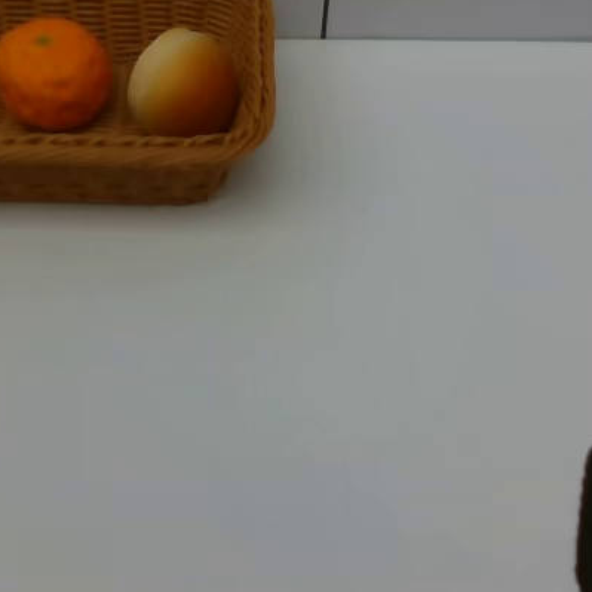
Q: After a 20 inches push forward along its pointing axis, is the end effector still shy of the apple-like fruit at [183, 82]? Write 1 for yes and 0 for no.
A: 0
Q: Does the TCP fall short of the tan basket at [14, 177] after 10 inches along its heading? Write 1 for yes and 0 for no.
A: 1
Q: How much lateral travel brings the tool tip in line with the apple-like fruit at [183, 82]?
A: Left by 0.6 inches.
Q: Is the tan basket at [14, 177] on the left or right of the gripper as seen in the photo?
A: Left.
